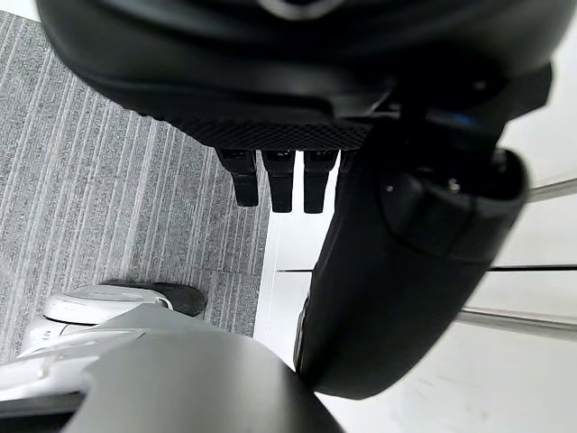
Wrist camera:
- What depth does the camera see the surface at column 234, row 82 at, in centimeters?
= 4.8
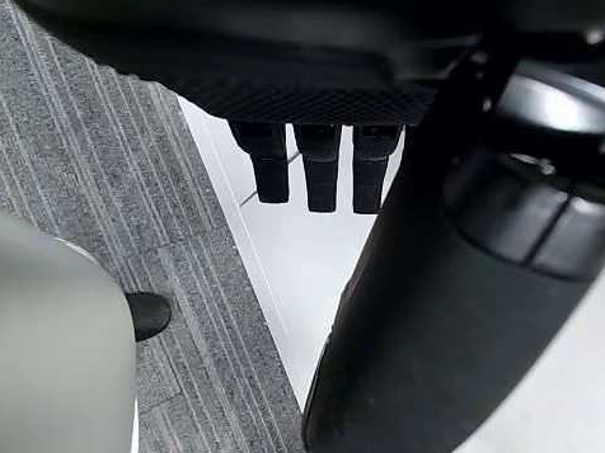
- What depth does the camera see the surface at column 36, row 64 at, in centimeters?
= 56.3
